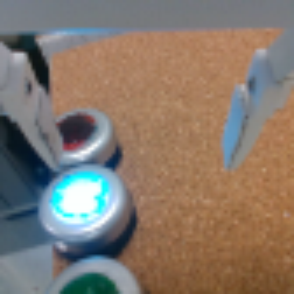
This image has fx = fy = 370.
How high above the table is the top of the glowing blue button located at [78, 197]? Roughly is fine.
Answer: Measured up from the table, the highest point of the glowing blue button located at [78, 197] is at 4 cm.
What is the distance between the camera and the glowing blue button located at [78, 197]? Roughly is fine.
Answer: The scene depth at the glowing blue button located at [78, 197] is 27 cm.
